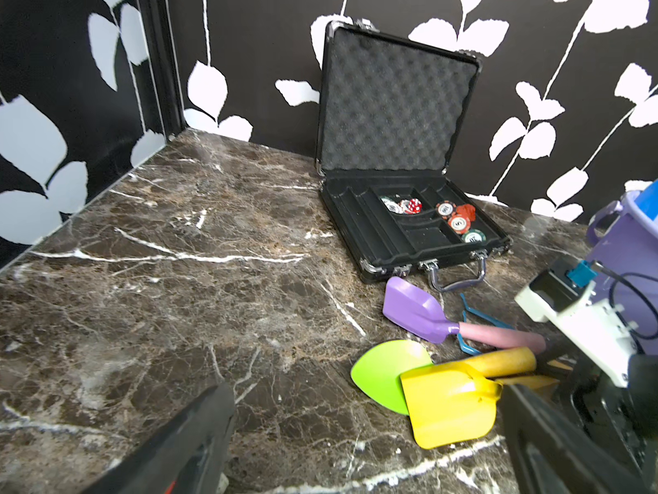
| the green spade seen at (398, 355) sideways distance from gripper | Right 0.035 m |
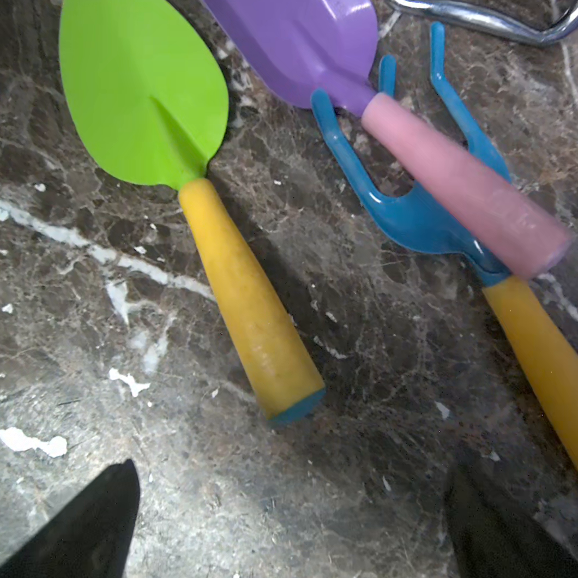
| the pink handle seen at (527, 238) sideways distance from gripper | Right 0.094 m |
